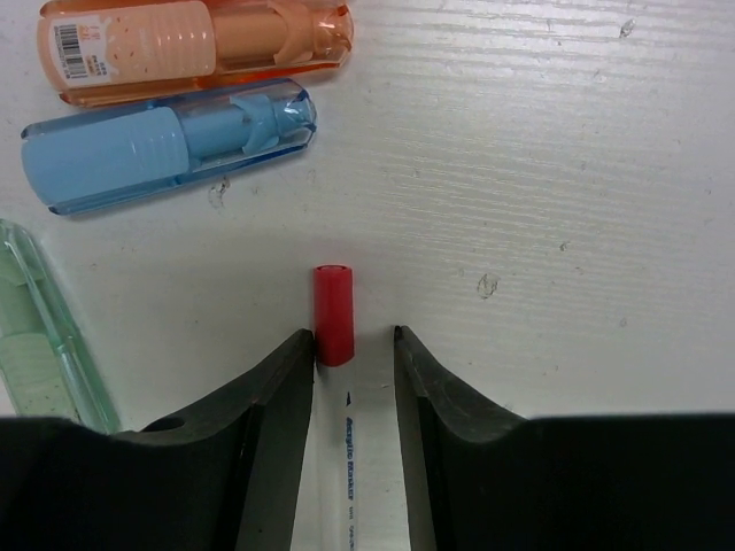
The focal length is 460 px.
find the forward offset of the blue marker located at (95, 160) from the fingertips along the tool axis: about 0.027 meters
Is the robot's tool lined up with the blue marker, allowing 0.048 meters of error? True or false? false
